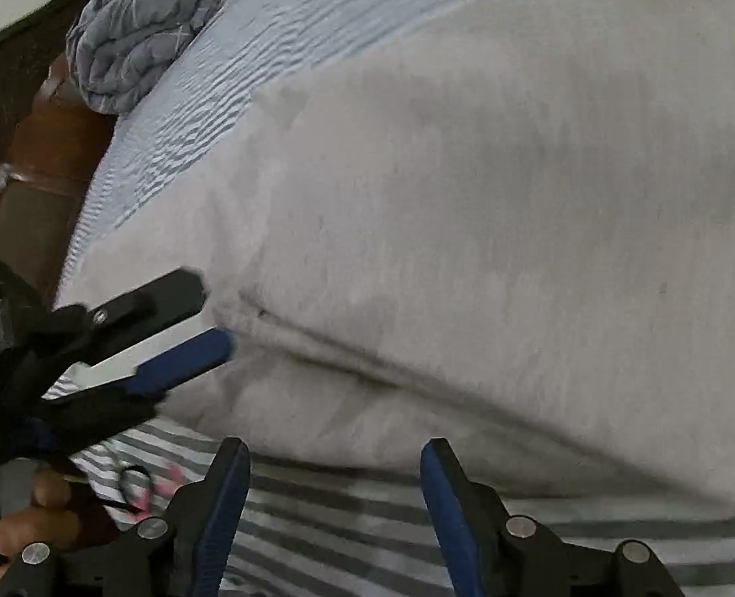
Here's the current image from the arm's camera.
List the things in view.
A large plain greyish cloth, striped fabric, a bundle of quilted grey fabric, black and blue gripper parts, part of a hand, and something brown at the left edge.
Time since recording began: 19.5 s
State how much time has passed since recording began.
19.5 seconds have passed since recording began.
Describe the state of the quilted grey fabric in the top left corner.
Rolled or bundled up
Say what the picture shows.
A plain greyish cloth with a long crease lies over striped fabric, with black and blue gripper jaws in the foreground and another gripper-like device at the left.
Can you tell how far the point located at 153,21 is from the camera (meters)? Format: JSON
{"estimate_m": 0.712}
